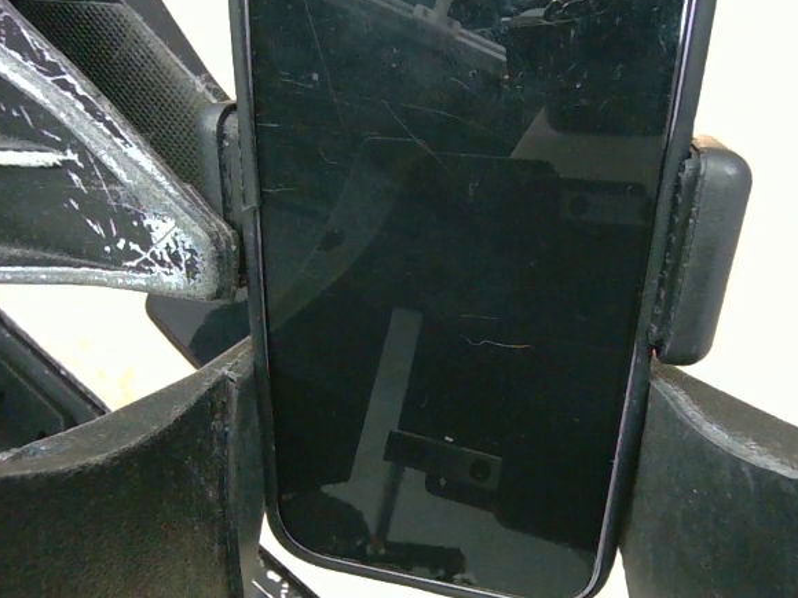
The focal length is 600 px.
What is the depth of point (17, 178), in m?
0.110
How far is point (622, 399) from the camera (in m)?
0.104
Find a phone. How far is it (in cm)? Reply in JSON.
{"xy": [471, 76], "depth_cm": 9.2}
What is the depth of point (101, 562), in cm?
6.6
